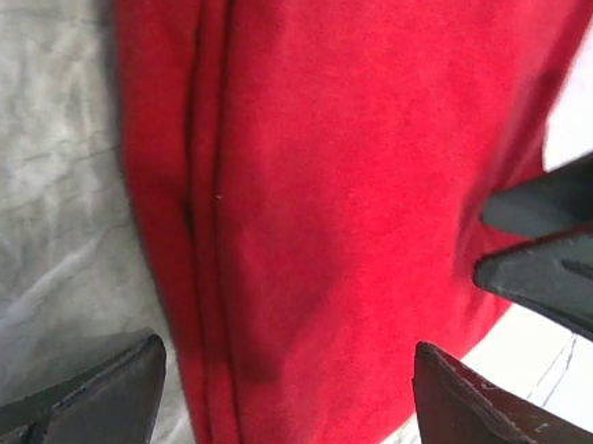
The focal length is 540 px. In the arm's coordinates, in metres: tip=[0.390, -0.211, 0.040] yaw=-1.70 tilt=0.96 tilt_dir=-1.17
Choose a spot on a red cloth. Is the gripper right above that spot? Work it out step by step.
Red cloth: pixel (329, 109)
Going straight down, the gripper lands at: (260, 341)
Offset right in the picture ≈ 0.029 m
Offset up in the picture ≈ 0.061 m
Picture right, in the arm's axes = (cos(yaw), sin(yaw)) = (cos(-1.70), sin(-1.70)) = (-0.129, -0.992)
Picture up, in the arm's axes = (-sin(yaw), cos(yaw)) = (0.992, -0.129)
Move = offset right × picture right + offset up × picture up = 0.029 × (-0.129, -0.992) + 0.061 × (0.992, -0.129) = (0.057, -0.037) m
Goal = tip + move = (0.390, -0.211) + (0.057, -0.037) = (0.447, -0.248) m
Length of the move = √(0.057² + (-0.037)²) = 0.068 m
Lined up (within 0.02 m)? 0.068 ≥ 0.02, so no
